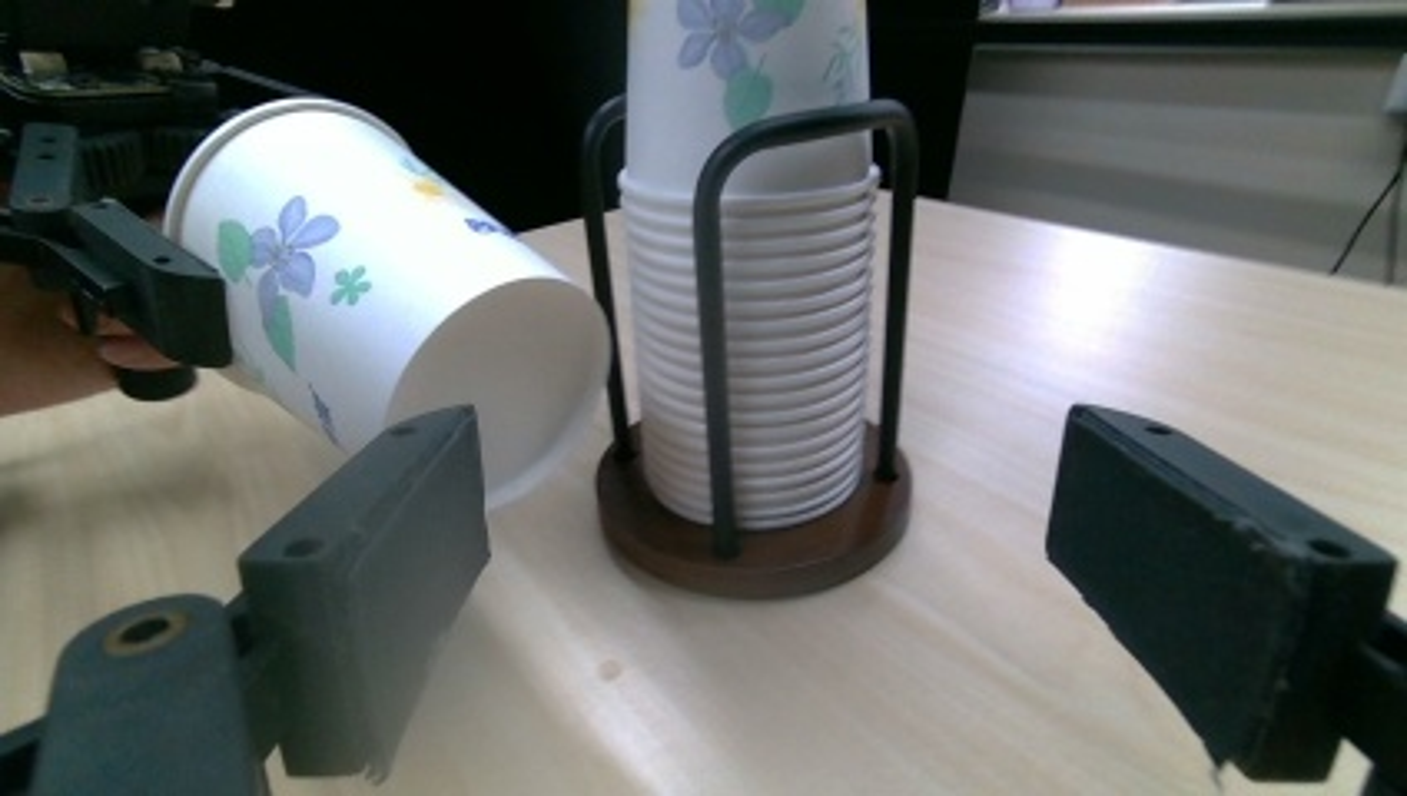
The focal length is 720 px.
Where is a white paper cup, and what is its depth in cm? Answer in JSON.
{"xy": [403, 316], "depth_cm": 12.3}
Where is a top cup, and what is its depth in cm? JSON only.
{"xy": [735, 61], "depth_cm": 16.5}
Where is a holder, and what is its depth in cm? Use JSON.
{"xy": [808, 555], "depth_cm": 20.7}
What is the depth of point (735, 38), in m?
0.164
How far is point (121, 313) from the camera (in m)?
0.146
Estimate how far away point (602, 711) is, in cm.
17.8
